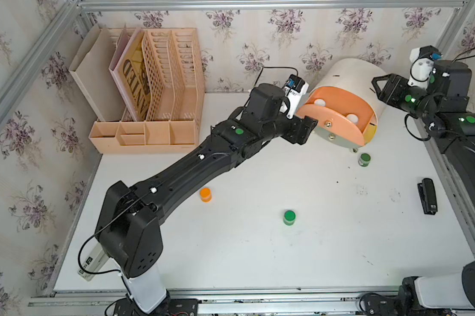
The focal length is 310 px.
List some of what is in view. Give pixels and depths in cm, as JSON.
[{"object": "yellow middle drawer", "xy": [371, 130], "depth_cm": 91.7}, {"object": "beige desk file organizer", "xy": [163, 85], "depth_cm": 121.7}, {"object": "green paint can", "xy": [290, 215], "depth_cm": 87.6}, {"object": "green paint can near cabinet", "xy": [363, 161], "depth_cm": 100.1}]
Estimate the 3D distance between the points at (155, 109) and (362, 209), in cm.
77.5
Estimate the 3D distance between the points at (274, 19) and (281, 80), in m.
0.26
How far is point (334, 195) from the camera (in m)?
0.95
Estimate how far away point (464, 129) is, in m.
0.53
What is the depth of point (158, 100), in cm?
116.5
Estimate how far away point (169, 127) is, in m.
1.01
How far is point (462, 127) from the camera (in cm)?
52.7
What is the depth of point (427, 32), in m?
1.07
